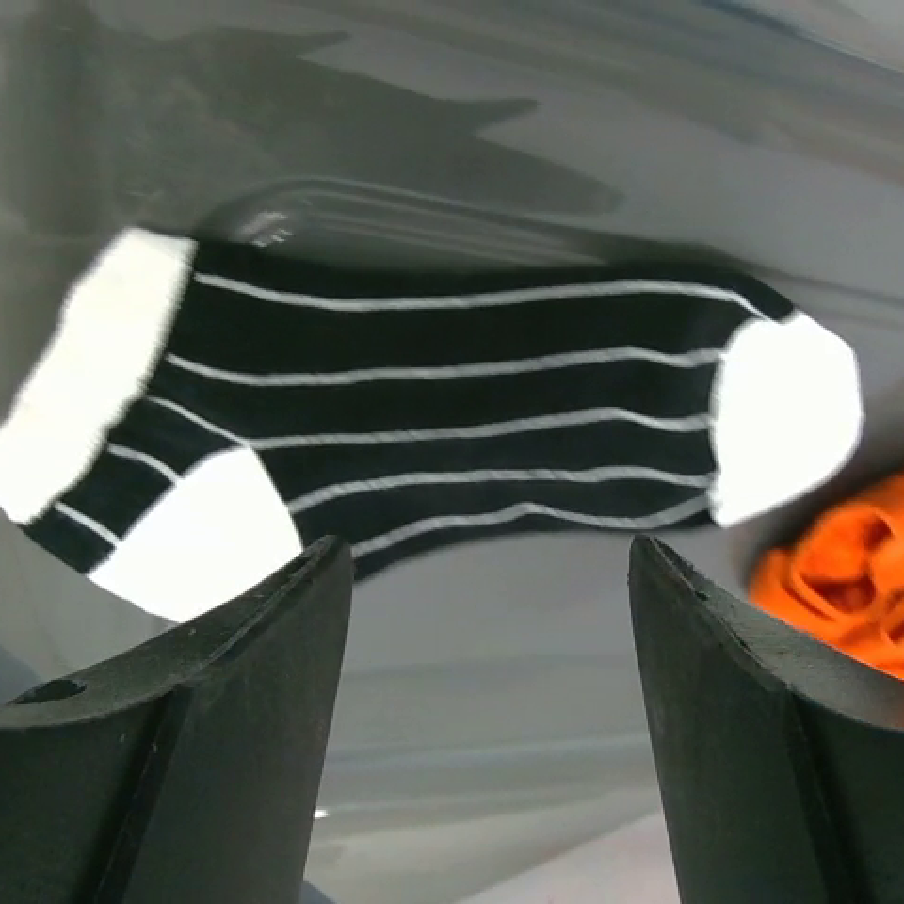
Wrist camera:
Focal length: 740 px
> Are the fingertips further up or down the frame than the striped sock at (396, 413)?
Down.
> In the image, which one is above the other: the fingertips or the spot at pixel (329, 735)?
The fingertips.
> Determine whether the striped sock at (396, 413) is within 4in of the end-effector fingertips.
Yes.
